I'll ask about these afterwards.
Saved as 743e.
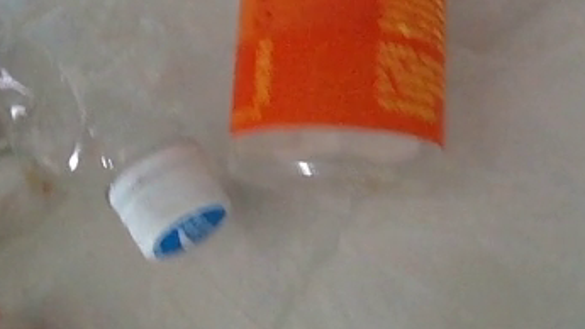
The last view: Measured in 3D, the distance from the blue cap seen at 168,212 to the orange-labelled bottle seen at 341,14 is 0.077 meters.
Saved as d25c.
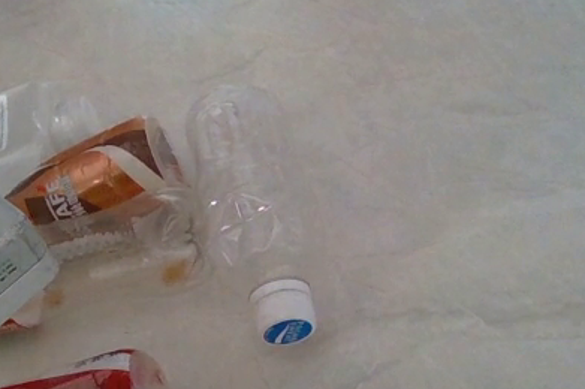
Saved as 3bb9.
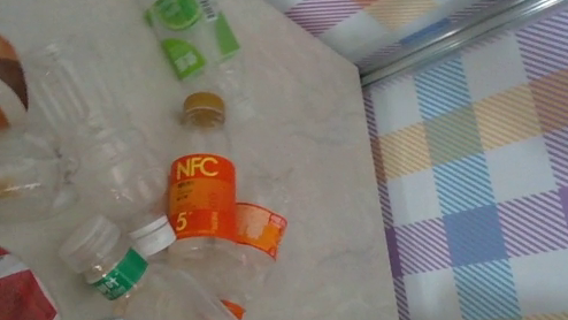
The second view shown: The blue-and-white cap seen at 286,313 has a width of 0.029 meters.
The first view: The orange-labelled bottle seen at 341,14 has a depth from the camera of 0.160 meters.
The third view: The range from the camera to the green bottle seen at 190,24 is 0.418 meters.
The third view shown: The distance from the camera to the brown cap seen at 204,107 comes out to 0.420 meters.
